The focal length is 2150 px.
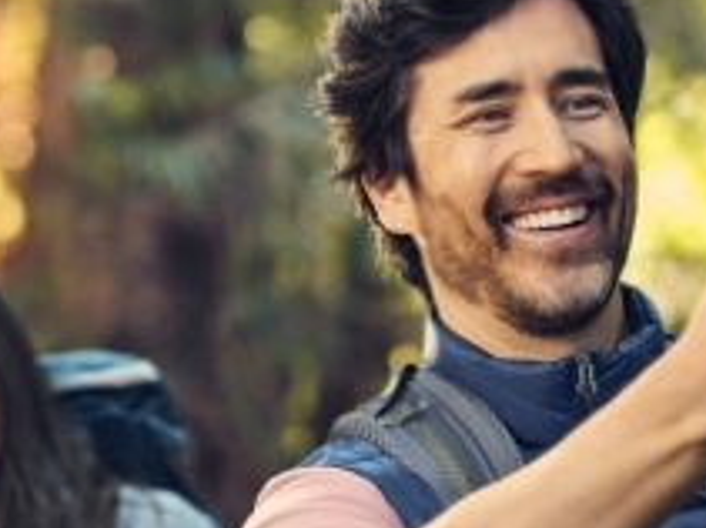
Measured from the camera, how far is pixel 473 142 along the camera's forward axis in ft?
7.40

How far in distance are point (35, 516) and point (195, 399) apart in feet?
12.3

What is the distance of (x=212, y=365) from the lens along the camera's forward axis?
7.78 m

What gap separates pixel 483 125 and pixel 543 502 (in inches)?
30.3

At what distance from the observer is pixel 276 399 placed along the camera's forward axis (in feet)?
25.5

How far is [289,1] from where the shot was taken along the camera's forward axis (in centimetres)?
778

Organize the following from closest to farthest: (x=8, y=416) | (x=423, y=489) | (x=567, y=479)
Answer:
(x=567, y=479), (x=423, y=489), (x=8, y=416)

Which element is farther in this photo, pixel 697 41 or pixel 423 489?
pixel 697 41

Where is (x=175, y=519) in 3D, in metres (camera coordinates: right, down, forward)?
(-0.34, 0.50, 4.14)

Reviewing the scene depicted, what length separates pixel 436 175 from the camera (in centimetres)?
228

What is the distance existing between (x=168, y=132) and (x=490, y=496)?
241 inches

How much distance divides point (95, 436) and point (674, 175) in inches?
275

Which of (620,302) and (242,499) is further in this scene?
(242,499)

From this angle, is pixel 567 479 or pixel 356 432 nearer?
pixel 567 479

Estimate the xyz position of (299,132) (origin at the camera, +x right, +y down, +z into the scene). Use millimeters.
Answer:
(-183, -449, 7321)

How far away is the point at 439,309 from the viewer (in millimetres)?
2365

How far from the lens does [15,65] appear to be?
8.47 meters

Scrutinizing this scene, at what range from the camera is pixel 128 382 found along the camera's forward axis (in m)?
4.42

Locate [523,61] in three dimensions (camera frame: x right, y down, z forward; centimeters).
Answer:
(18, -21, 227)

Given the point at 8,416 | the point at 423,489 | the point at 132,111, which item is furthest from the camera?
the point at 132,111

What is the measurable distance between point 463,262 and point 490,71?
202 millimetres

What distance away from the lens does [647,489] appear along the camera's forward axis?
1547mm

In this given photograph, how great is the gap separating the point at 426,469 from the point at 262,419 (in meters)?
5.59
